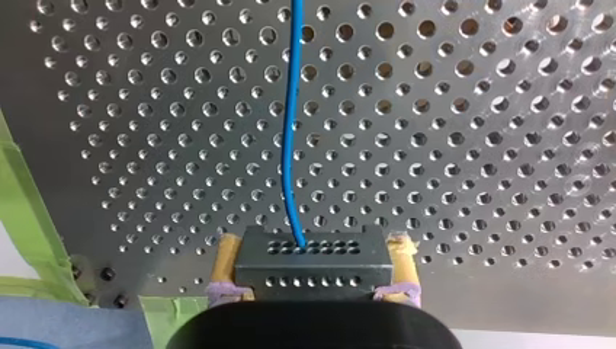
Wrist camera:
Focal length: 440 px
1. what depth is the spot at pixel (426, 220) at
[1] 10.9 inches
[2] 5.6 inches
[1] 10.9 inches
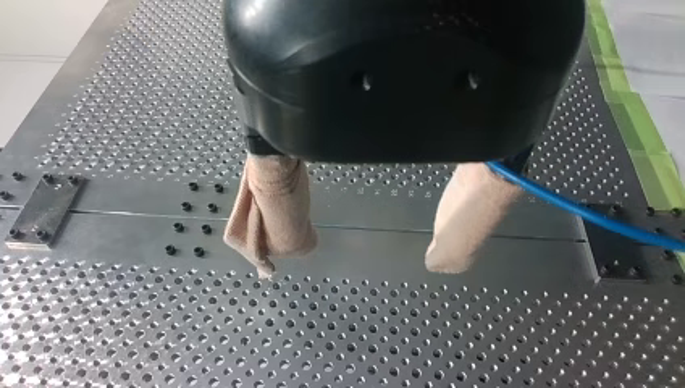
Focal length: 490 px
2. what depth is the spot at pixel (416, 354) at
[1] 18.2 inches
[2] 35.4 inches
[1] 18.2 inches
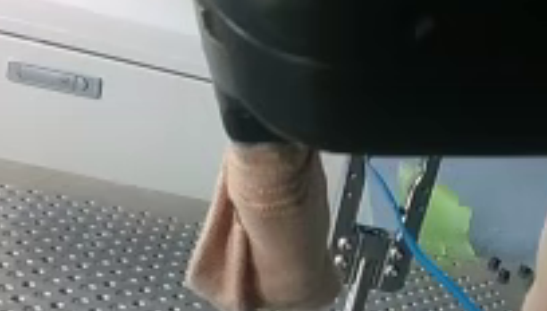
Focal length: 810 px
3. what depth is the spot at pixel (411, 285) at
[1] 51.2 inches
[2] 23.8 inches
[2] 23.8 inches
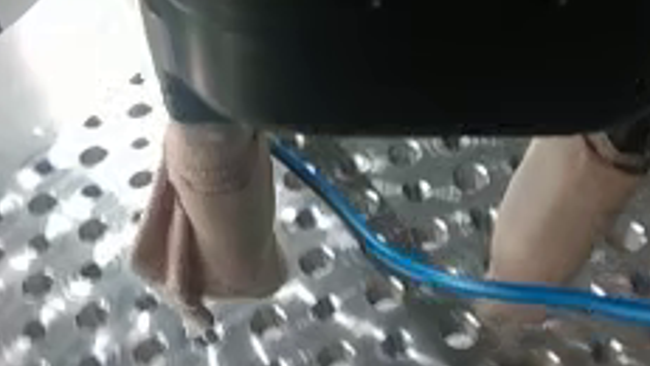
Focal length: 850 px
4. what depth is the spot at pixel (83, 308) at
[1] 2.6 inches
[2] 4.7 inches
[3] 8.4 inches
[3] 8.4 inches
